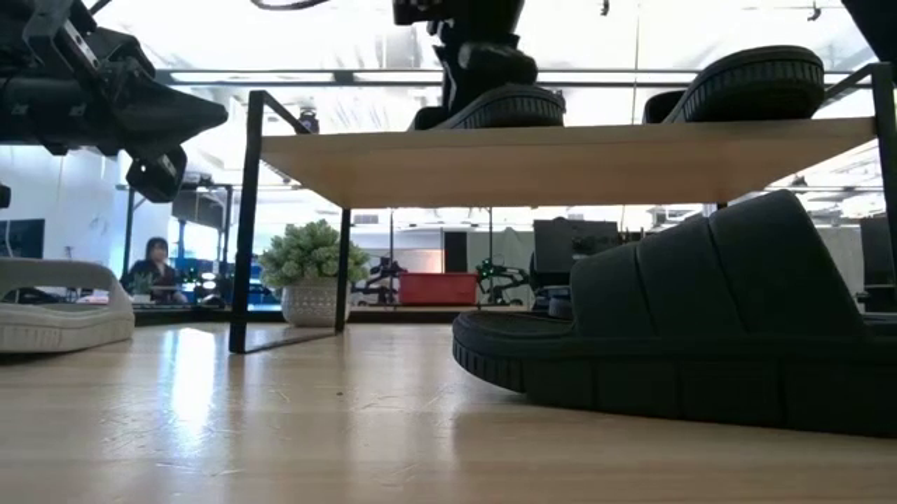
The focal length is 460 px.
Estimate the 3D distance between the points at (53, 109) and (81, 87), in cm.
4.0
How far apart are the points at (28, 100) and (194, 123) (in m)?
0.116
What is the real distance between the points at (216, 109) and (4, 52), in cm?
17.3
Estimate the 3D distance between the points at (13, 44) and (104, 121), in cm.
8.6
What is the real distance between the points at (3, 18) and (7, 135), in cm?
9.5
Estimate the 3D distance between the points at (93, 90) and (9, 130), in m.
0.081
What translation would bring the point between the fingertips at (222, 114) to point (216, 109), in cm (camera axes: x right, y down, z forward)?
-0.2, -0.2, -0.5
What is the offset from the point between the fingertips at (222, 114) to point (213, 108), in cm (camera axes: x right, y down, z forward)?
-0.5, -0.3, -0.5
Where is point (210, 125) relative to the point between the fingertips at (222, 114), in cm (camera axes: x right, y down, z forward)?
-0.9, 1.0, -0.1
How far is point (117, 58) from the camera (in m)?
0.403
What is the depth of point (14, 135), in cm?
37.2
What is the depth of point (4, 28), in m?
0.371
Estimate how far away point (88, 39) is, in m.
0.396
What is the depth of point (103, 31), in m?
0.403
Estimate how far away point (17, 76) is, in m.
0.368
